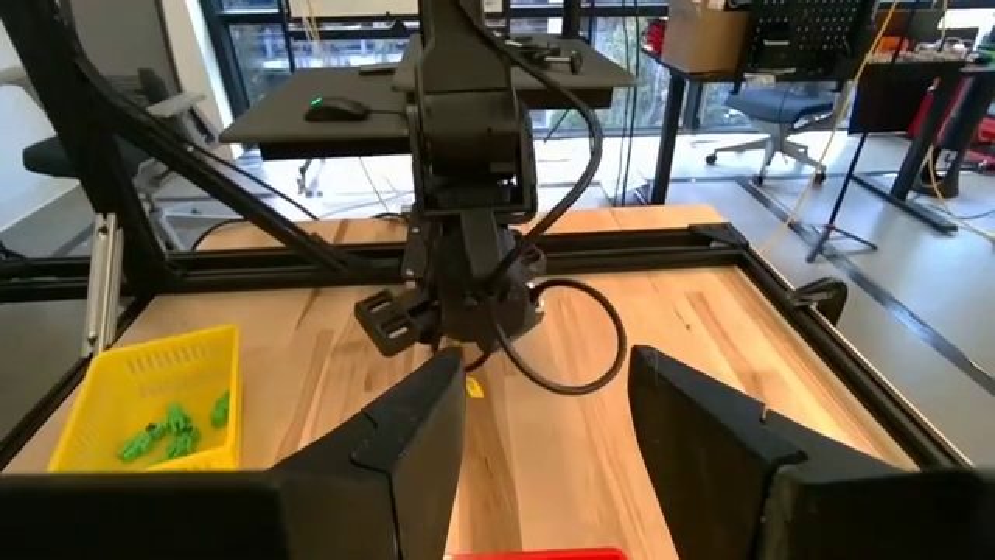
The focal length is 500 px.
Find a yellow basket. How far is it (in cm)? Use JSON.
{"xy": [160, 372], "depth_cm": 44.2}
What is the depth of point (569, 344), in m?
0.518
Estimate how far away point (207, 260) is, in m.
0.626
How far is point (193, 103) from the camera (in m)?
2.025
